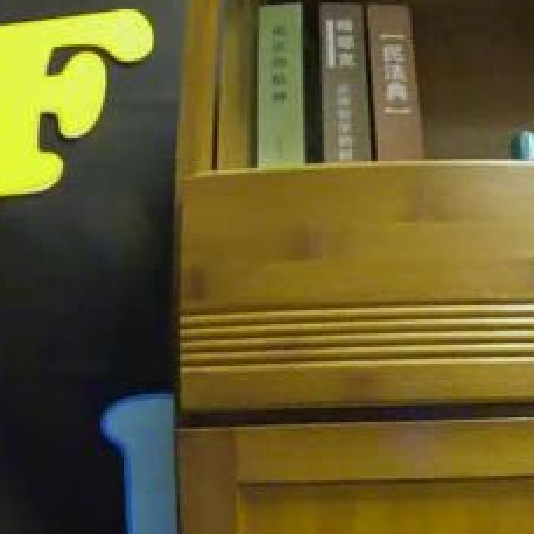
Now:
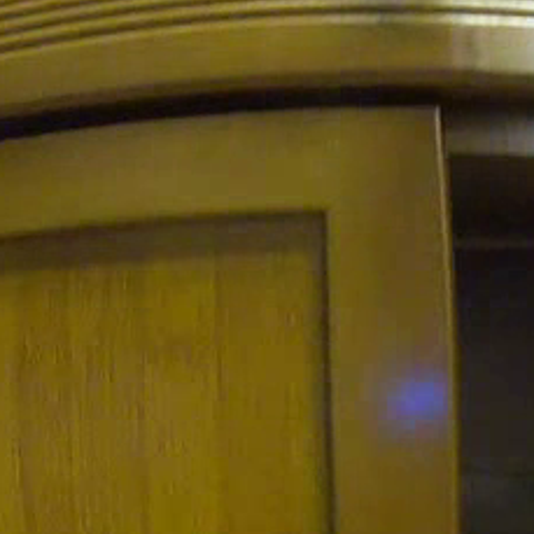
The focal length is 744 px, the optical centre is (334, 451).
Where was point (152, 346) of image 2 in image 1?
out of view
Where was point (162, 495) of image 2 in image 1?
out of view
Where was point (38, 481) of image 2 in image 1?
out of view
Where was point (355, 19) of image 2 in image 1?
out of view
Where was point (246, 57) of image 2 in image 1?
out of view
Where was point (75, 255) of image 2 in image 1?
[506, 491]
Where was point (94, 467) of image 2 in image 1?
out of view
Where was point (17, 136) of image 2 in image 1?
[461, 413]
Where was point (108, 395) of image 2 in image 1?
out of view
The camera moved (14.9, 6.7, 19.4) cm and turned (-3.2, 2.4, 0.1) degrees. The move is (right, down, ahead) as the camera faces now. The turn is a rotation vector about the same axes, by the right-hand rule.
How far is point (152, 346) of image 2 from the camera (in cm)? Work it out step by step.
In image 1: out of view, so can't triangulate
Depth ~ 20.2 cm
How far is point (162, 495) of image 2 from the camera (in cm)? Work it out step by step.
In image 1: out of view, so can't triangulate
Depth ~ 20.8 cm
